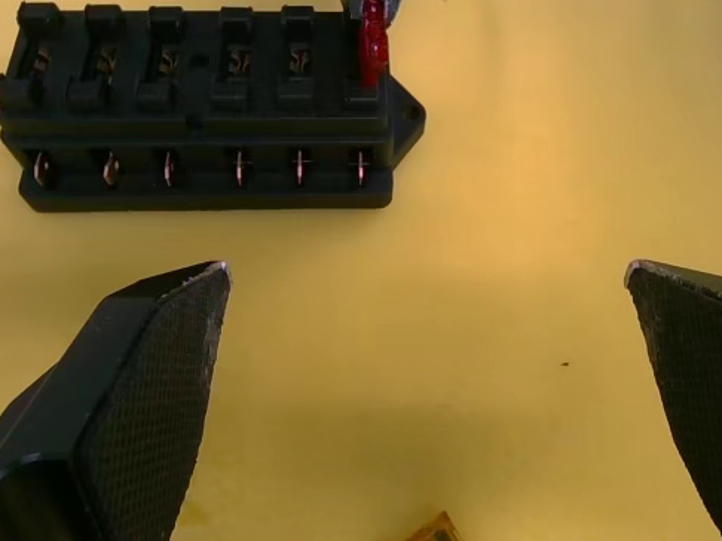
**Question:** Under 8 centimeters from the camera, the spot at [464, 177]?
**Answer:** No.

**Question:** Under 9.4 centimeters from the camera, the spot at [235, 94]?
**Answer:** No.

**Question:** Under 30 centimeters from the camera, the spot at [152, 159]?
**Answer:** Yes.

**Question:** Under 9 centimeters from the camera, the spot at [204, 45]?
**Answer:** No.

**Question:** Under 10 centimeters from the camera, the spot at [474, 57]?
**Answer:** No.

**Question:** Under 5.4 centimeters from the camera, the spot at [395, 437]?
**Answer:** No.

